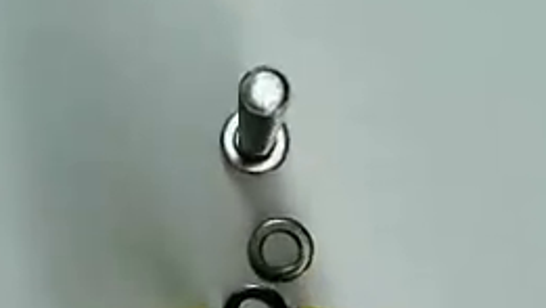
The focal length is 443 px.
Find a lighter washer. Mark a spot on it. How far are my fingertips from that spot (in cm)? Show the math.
Where the fingertips would meet: at (269, 300), depth ~ 12.8 cm
Lighter washer: at (283, 246), depth ~ 13.1 cm
Ahead = object depth - fingertip depth = 13.1 - 12.8 = 0.3 cm
Right of the fingertips ~ 0.4 cm
Down from the fingertips ~ -1.7 cm
Distance = sqrt(ahead**2 + right**2 + down**2) = sqrt(0.3**2 + 0.4**2 + (-1.7)**2) = 1.8 cm
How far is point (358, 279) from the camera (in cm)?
12.9
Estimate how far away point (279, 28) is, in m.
0.146
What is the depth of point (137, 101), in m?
0.142
